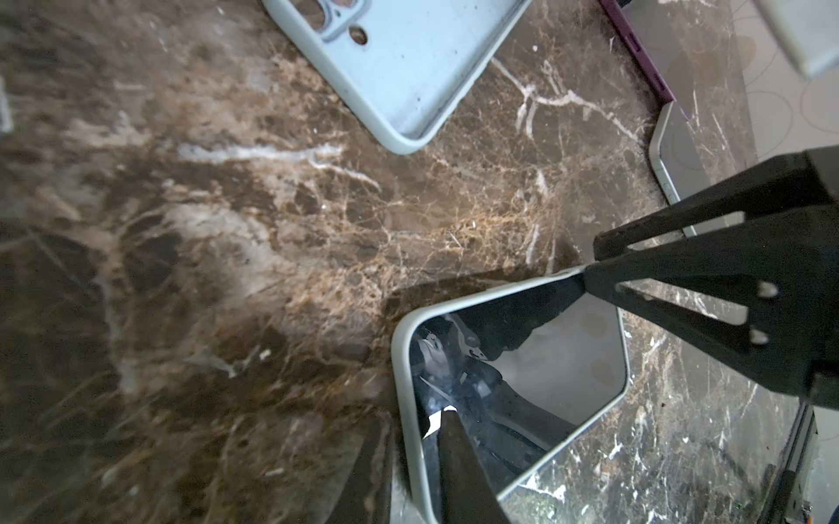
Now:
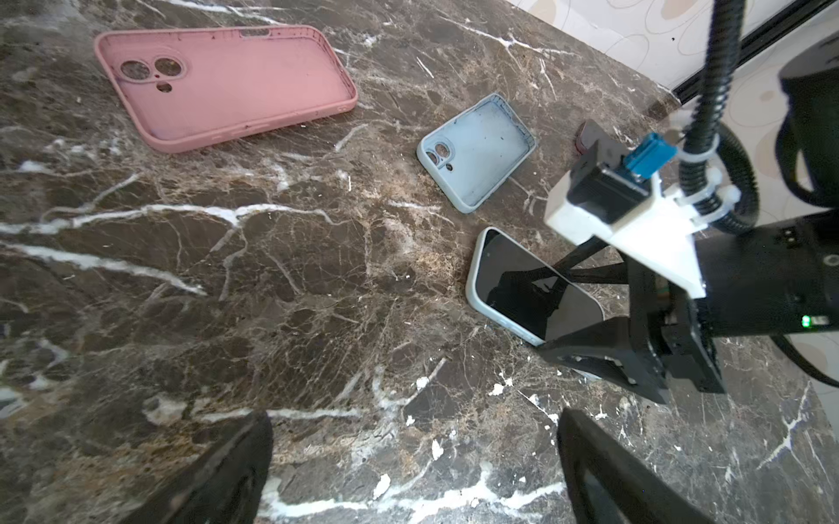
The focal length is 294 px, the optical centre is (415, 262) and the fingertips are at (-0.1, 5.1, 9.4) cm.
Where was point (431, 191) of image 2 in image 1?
[318, 105]
